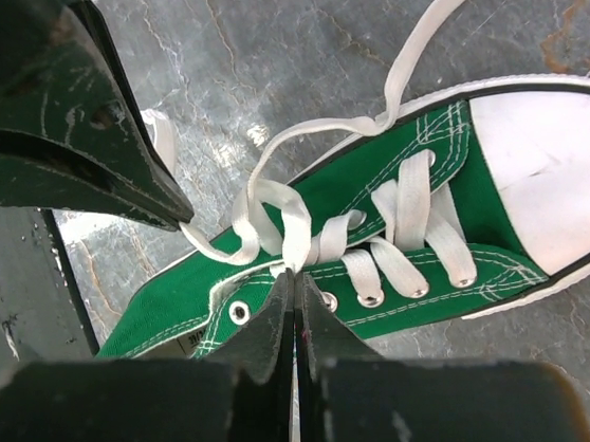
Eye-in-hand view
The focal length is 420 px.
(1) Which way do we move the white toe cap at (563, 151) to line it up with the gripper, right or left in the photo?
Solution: left
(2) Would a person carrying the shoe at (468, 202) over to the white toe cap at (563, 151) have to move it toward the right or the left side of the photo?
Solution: right
